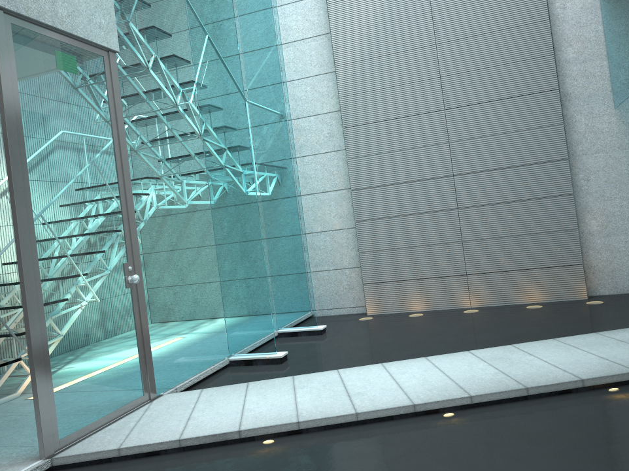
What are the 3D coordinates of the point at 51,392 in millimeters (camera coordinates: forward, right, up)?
(2678, -1203, -721)

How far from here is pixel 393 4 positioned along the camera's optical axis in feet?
18.0

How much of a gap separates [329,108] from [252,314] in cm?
260

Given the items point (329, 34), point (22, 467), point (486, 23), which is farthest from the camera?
point (329, 34)

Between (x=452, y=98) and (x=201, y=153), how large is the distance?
2.48 metres

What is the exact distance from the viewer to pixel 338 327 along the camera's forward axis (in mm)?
5274

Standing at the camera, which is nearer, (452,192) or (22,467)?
(22,467)

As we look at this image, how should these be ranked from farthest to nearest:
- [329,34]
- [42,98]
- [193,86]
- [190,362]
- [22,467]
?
1. [329,34]
2. [193,86]
3. [190,362]
4. [42,98]
5. [22,467]

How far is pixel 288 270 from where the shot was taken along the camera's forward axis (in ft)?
16.8

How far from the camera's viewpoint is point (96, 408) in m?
2.95

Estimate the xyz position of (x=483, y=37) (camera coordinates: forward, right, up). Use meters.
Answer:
(5.24, 1.54, 1.81)

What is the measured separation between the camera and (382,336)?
4651 millimetres

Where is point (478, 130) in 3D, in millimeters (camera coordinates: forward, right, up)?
(5288, 1507, 960)

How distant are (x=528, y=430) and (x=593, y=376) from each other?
612mm

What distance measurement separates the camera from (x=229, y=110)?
13.8ft

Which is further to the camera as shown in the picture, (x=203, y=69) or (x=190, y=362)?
(x=203, y=69)

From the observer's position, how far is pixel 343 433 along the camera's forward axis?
2625 millimetres

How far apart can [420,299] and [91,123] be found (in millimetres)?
3504

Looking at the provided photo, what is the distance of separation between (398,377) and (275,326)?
2.14 m

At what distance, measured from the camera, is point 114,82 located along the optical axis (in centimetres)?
334

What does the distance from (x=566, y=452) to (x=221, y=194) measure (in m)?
2.86

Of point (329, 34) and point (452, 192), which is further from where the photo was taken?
point (329, 34)

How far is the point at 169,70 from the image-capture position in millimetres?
3938
